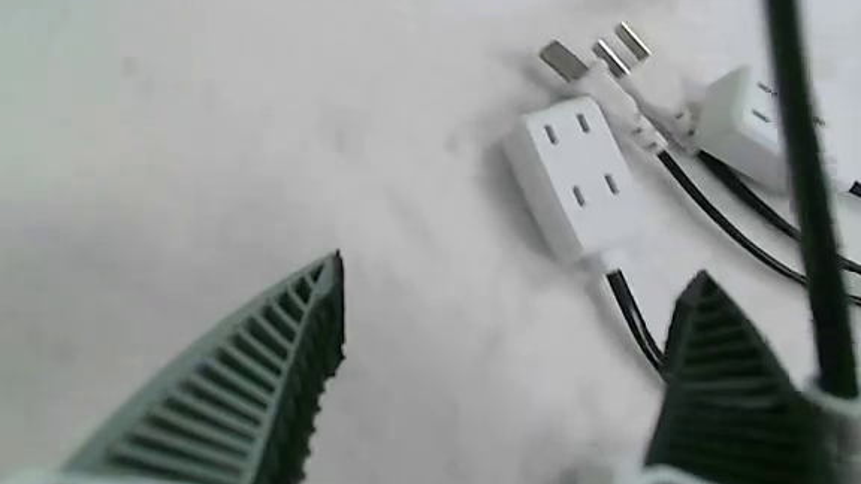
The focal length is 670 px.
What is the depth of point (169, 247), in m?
0.215
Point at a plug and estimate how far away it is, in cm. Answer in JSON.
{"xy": [564, 153], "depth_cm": 22.2}
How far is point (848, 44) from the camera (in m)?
0.267
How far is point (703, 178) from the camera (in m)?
0.244
